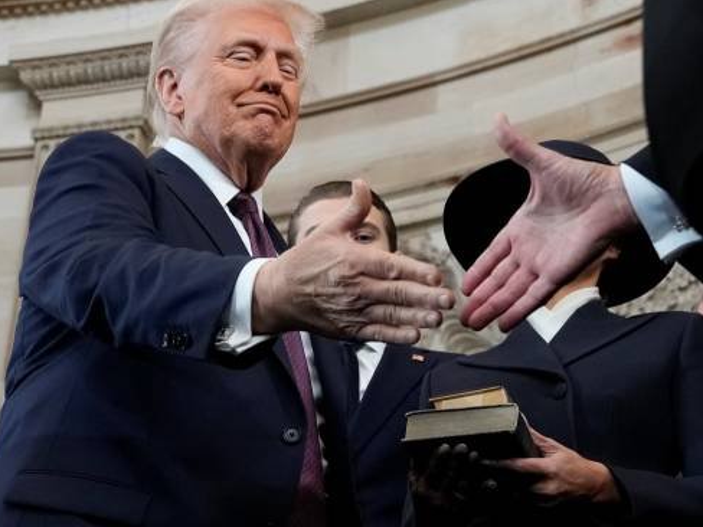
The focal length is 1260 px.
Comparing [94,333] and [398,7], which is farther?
[398,7]

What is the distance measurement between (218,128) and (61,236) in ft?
1.81

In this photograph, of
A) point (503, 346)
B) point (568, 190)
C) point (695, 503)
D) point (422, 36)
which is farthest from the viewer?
point (422, 36)

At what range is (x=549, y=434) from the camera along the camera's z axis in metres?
2.04

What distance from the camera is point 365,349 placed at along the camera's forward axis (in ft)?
9.16

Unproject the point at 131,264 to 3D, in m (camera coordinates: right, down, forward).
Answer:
(-0.28, 0.00, 1.63)

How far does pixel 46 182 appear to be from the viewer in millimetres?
1948

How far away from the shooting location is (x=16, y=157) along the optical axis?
575 cm

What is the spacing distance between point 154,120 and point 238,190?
449mm

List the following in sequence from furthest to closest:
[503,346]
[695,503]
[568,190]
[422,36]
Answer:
[422,36]
[503,346]
[695,503]
[568,190]

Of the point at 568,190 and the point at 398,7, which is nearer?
the point at 568,190

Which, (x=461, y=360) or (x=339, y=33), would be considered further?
(x=339, y=33)

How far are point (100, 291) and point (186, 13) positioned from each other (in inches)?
37.0

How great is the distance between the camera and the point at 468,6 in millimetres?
5187

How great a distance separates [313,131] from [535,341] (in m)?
3.21

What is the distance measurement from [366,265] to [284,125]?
3.16 ft

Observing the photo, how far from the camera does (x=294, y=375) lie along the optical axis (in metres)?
2.02

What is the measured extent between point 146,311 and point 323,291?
26 centimetres

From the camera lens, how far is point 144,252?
1.66 meters

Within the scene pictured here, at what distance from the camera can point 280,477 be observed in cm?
185

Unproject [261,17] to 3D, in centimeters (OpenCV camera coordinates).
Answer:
(-17, -47, 243)

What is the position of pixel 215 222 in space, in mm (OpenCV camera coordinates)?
(-225, -68, 2089)

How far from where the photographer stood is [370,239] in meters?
3.04
